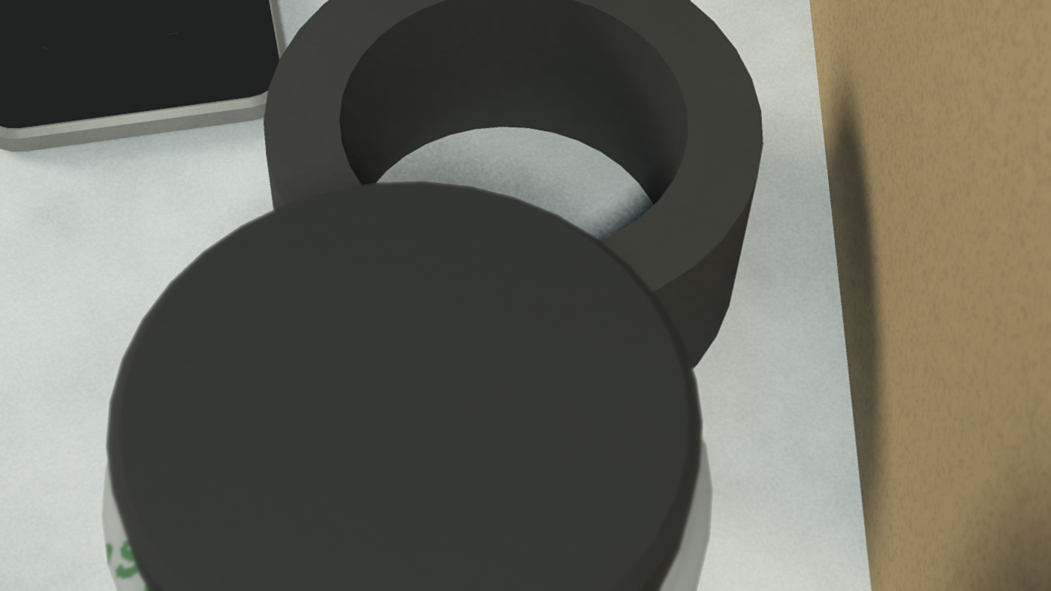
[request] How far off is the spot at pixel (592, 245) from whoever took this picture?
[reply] It's 250mm away.
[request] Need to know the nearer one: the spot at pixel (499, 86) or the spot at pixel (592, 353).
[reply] Closer: the spot at pixel (592, 353)
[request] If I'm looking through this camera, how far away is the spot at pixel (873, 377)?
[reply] About 384mm from the camera.
